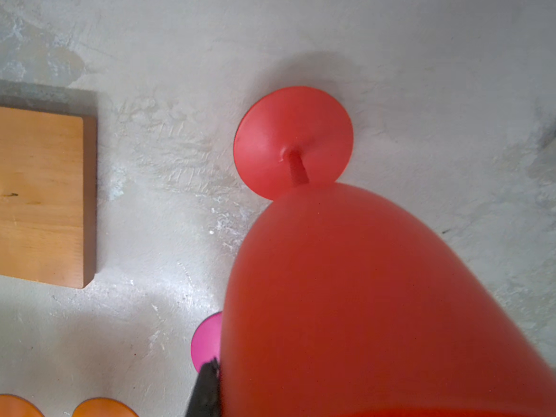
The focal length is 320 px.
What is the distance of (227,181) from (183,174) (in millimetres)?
32

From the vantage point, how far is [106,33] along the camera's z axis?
0.643 feet

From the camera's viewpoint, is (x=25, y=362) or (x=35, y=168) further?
(x=25, y=362)

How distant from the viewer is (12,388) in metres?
0.26

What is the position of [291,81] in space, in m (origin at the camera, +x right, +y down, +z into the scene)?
(0.007, -0.078, 0.214)

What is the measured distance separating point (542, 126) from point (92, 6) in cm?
29.6

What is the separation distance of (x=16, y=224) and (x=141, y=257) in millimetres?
94

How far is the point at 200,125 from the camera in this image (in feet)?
0.71

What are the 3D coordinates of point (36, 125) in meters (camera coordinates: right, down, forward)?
(-0.161, -0.053, 0.188)

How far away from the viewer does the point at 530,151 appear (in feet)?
0.78

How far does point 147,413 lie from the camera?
27.7 centimetres

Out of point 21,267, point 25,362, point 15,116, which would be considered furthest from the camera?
point 25,362

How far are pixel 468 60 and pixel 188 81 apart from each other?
175 millimetres

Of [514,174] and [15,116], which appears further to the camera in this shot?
[514,174]

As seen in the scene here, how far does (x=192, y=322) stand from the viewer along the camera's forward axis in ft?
0.84

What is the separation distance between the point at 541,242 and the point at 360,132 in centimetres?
14.1

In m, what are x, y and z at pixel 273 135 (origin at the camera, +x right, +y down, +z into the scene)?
(-0.004, -0.041, 0.194)

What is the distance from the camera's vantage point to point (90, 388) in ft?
0.88

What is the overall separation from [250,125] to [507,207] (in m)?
0.18

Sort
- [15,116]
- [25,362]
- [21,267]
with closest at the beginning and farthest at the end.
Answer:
[15,116], [21,267], [25,362]

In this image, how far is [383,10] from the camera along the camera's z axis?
208 millimetres

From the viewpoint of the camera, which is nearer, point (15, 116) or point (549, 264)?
point (15, 116)

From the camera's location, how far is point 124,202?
0.23m
